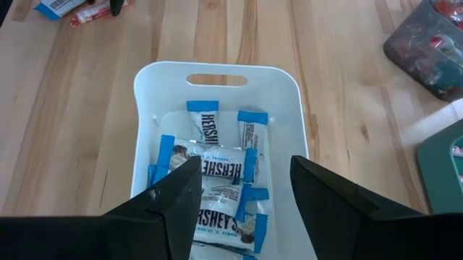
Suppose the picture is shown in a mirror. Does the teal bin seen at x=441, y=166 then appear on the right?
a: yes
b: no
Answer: b: no
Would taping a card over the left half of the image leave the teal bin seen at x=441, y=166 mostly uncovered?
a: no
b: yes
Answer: b: yes
